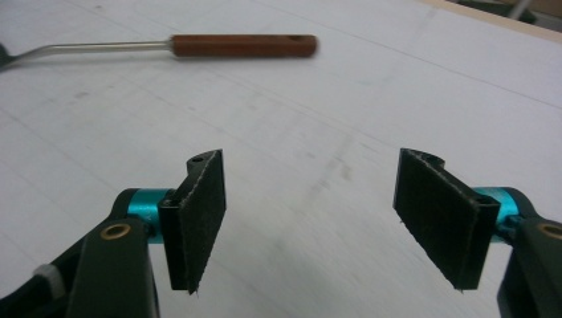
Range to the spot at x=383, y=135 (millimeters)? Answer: 205 millimeters
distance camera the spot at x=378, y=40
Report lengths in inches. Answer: 11.4 inches
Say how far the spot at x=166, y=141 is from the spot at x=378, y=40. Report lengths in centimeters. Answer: 22.7 centimeters
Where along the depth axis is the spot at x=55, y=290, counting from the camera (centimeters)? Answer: 6.0 centimeters
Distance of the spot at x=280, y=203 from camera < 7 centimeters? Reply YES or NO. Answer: NO
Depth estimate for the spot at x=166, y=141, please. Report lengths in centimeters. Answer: 19.0 centimeters
